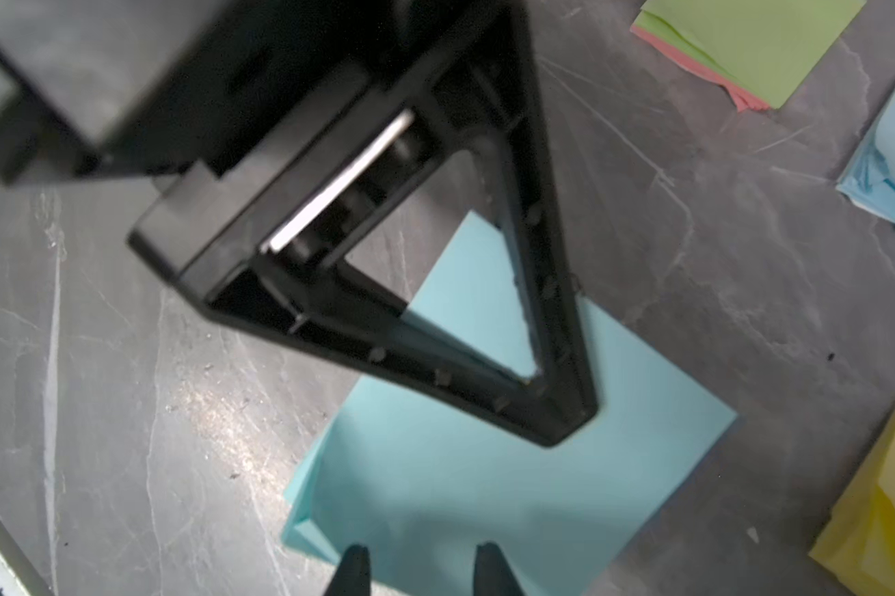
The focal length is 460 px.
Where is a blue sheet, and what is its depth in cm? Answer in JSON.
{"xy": [416, 482], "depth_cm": 10.6}
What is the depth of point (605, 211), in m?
0.21
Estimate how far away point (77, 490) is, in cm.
21.3
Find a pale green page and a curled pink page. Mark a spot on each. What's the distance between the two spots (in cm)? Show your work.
Pale green page: pixel (753, 9), depth: about 21.6 cm
Curled pink page: pixel (744, 98), depth: about 21.1 cm
Gap across the image: about 4.2 cm
Depth gap = 21.6 - 21.1 = 0.5 cm
Straight-line distance = sqrt(gap across the image^2 + depth gap^2) = sqrt(4.2^2 + 0.5^2) = 4.2 cm
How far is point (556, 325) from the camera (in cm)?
9.6
